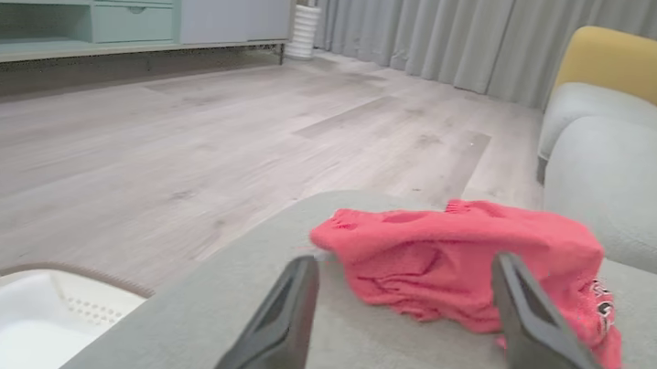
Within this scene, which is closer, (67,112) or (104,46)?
(67,112)

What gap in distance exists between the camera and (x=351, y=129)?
6.772ft

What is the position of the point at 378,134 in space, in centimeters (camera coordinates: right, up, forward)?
(23.0, 22.4, 205.4)

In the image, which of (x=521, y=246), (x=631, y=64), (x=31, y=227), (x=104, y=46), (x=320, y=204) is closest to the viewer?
(x=521, y=246)

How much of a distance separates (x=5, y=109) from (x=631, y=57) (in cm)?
295.3

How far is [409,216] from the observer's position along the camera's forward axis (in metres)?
0.325

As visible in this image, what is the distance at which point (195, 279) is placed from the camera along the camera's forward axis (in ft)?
1.166

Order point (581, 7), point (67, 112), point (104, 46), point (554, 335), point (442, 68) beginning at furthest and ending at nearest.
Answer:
1. point (442, 68)
2. point (581, 7)
3. point (104, 46)
4. point (67, 112)
5. point (554, 335)

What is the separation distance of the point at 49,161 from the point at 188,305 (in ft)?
3.889

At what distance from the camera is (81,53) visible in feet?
6.003

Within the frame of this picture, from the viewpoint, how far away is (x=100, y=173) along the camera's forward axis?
1288 millimetres

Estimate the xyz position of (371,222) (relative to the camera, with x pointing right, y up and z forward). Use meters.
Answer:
(0.032, -0.028, 0.329)

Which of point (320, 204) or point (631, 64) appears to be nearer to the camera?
point (320, 204)

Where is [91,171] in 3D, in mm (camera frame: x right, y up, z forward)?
(-618, 30, 1291)

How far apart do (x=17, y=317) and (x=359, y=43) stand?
374.9 cm

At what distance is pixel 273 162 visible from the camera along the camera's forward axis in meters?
1.555

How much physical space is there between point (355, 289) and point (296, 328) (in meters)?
0.258

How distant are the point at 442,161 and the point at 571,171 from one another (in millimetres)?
835

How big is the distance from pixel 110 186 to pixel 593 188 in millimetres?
1141

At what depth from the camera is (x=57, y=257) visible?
3.032 ft

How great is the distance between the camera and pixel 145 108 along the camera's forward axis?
186.1 centimetres

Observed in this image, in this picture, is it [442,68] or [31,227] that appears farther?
[442,68]

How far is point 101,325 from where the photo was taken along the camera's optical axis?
64.8 cm
